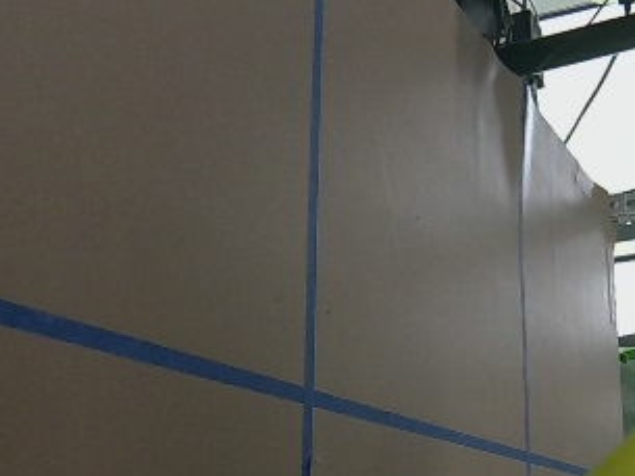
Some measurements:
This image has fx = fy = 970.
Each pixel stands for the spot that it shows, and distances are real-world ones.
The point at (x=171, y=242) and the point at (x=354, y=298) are 18.7 cm apart.
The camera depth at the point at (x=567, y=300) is 109.1 cm.
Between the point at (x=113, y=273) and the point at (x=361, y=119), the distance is 28.5 cm.
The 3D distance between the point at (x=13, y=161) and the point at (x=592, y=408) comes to 87.1 cm.
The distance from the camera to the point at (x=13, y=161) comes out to 41.5 cm.
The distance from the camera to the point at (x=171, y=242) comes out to 49.2 cm.
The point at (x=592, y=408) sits 112.2 cm from the camera.
